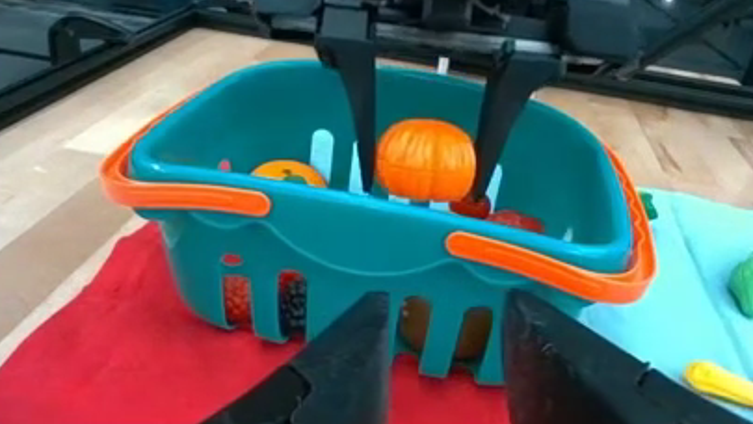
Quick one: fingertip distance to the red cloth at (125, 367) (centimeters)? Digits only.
21.5

